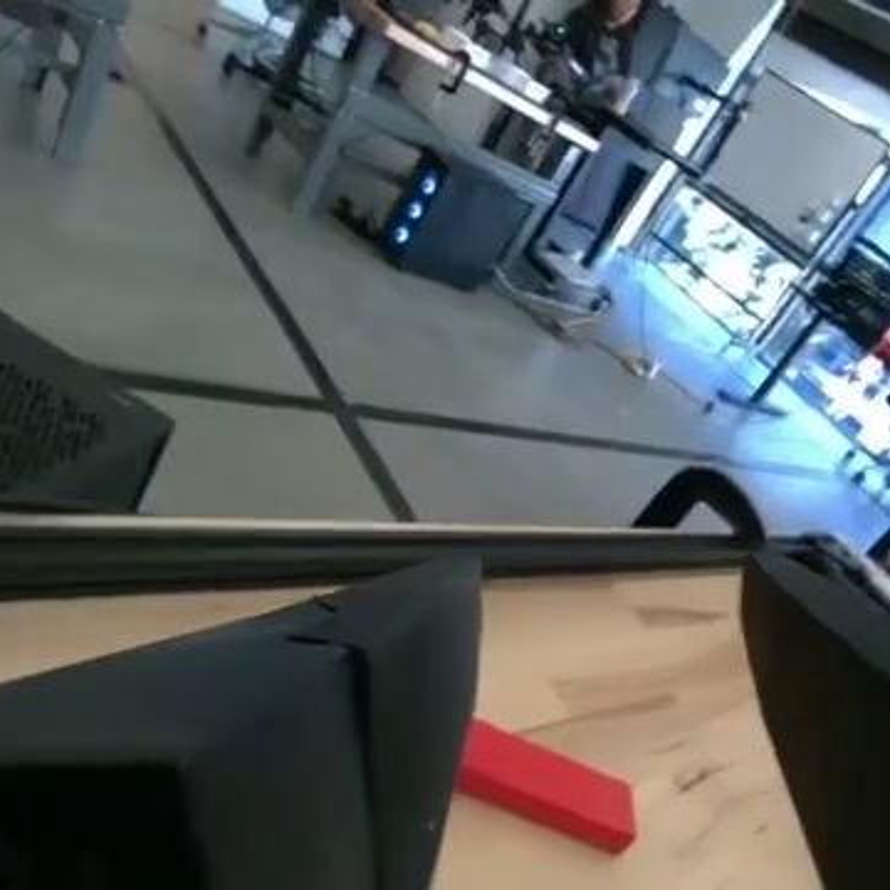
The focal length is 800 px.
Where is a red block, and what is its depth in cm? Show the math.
Position in the image: (527, 779)
Edges: (536, 822), (563, 756)
Size in pixels = sqrt((563 - 536)^2 + (822 - 756)^2) = 71 px
Actual size: about 3.0 cm
Distance = focal length * actual size / size in pixels = 800 * 3.0 / 71 = 33.8 cm
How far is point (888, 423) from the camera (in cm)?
439.0
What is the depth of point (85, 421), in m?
0.790
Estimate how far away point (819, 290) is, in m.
4.598
